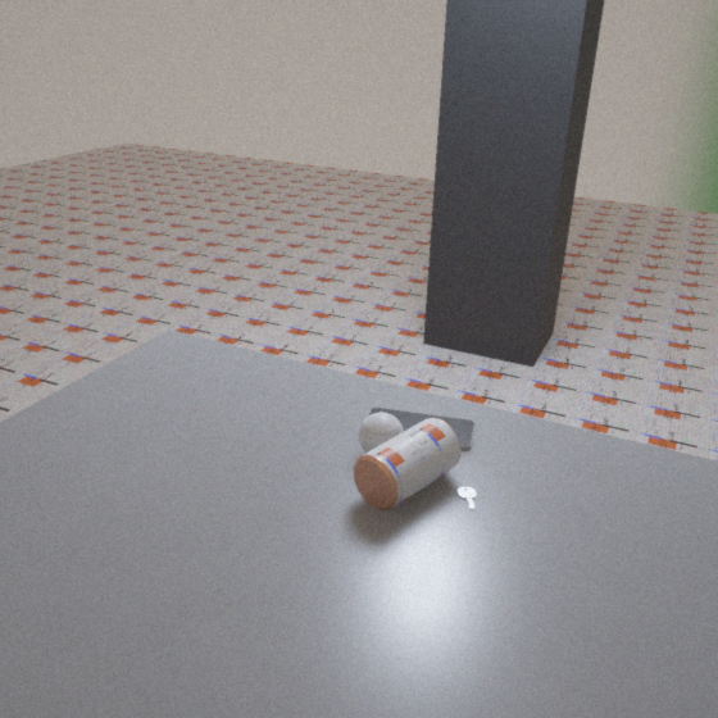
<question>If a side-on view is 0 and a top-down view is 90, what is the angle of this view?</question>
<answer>26°</answer>
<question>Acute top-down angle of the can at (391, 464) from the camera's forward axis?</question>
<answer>43°</answer>
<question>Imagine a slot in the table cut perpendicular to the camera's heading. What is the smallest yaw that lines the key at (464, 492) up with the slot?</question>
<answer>85°</answer>
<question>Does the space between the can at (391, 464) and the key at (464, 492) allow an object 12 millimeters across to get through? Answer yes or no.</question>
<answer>yes</answer>
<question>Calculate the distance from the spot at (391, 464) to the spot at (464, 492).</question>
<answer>111 millimeters</answer>
